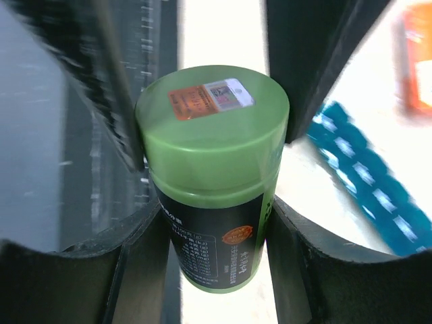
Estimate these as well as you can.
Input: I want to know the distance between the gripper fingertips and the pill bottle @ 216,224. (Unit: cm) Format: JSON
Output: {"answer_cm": 5.6}
